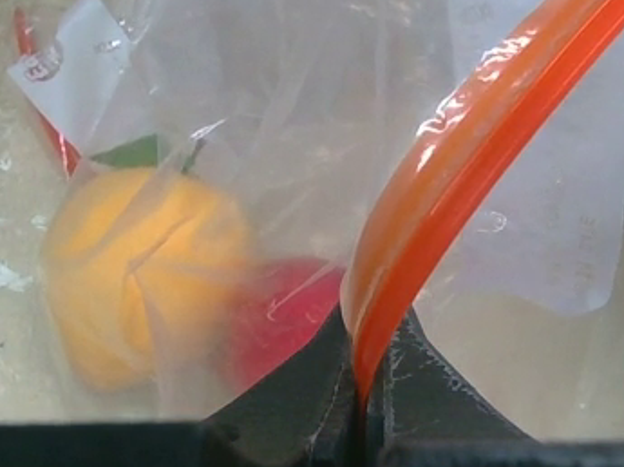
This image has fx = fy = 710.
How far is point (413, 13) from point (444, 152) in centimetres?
That's roughly 30.7 centimetres.

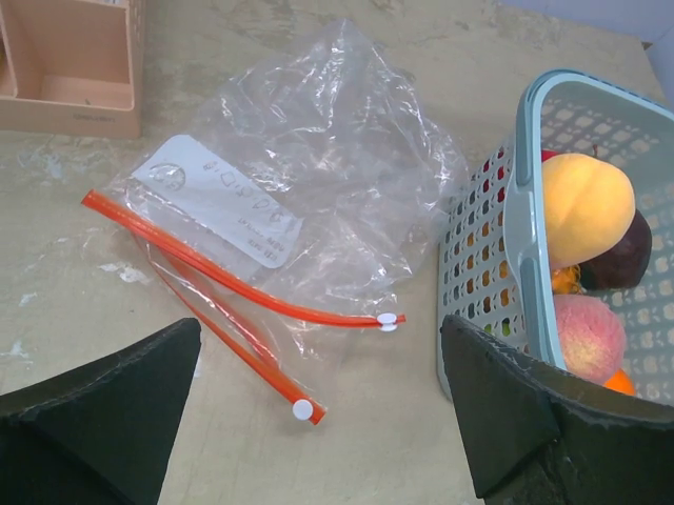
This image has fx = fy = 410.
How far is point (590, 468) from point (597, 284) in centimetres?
That's roughly 36.9 centimetres.

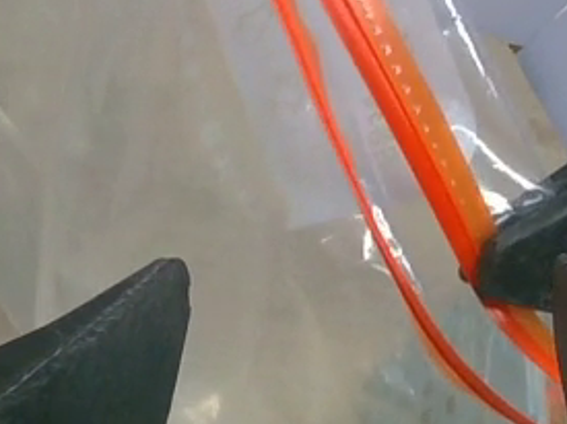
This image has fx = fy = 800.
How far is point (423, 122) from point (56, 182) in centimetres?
That's roughly 36.2 centimetres.

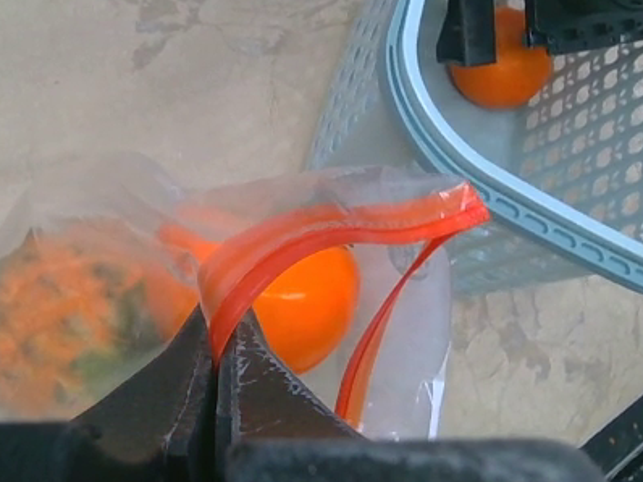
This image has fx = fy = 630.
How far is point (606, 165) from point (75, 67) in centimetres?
That's roughly 34.3 centimetres.

